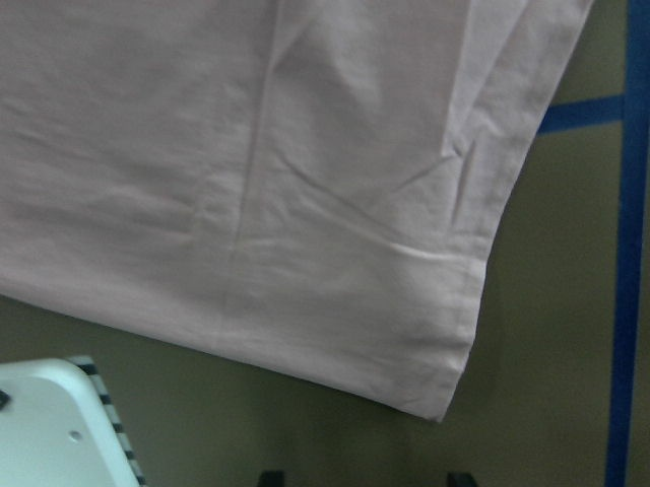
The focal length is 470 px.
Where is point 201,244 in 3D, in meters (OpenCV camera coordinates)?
(-0.056, 0.001, 0.211)

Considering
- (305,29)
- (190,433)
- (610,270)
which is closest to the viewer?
(305,29)

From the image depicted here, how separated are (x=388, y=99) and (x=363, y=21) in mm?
30

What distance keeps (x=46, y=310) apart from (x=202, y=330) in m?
0.079

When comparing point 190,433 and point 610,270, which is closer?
point 610,270

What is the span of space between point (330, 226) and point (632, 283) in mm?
135

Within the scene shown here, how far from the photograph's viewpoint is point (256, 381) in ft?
0.783

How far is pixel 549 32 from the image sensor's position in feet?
0.564

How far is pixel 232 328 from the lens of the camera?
22.5 cm

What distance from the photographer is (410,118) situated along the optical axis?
0.186 m

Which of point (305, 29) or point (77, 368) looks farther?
point (77, 368)

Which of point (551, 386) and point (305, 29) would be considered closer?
point (305, 29)

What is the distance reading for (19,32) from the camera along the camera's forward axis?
7.30 inches

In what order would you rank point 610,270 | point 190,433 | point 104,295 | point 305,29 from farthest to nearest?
1. point 190,433
2. point 104,295
3. point 610,270
4. point 305,29

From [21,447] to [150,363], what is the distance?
9.6 centimetres

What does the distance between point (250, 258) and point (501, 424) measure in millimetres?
152

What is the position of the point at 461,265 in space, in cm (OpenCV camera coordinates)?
(5.9, 1.0, 20.6)

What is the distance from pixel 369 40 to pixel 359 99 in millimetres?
22

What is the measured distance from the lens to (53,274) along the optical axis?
222 millimetres

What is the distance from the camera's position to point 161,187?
20.3 cm

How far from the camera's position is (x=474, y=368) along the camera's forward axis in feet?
0.744

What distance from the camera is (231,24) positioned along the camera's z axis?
0.179m

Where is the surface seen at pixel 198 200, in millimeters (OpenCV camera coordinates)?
(-55, -18, 204)
